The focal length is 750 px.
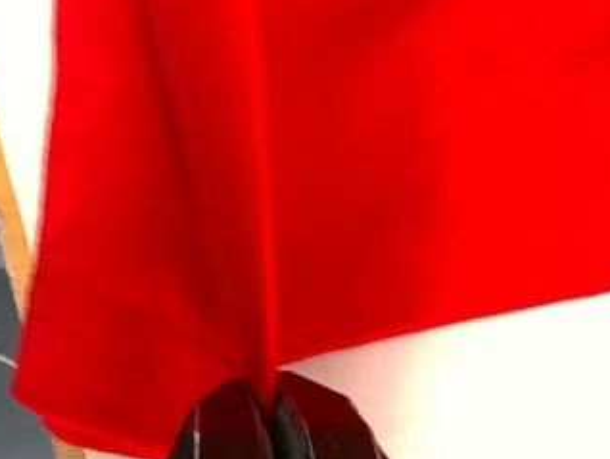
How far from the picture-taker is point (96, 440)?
0.360 feet

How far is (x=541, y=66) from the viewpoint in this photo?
0.13 meters

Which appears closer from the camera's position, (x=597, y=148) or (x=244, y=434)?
(x=244, y=434)

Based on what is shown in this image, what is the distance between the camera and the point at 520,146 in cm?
12.8

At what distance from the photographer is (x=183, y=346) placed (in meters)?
0.11

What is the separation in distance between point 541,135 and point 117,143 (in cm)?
7.0

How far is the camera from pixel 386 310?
117mm

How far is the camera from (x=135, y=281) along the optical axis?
0.12m

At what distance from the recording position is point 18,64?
0.14 meters

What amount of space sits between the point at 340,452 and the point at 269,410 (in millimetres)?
14

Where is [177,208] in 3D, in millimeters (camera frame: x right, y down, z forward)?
(-21, -3, 121)

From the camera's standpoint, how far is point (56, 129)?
130mm

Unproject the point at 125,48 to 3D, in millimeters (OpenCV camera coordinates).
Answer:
(-31, -31, 131)

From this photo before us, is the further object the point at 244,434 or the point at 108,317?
the point at 108,317

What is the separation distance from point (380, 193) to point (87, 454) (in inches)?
2.48

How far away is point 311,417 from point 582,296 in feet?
0.21

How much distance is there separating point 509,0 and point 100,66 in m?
0.07

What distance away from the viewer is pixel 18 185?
0.13m

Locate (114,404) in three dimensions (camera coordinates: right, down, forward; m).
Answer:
(-0.029, 0.027, 0.110)
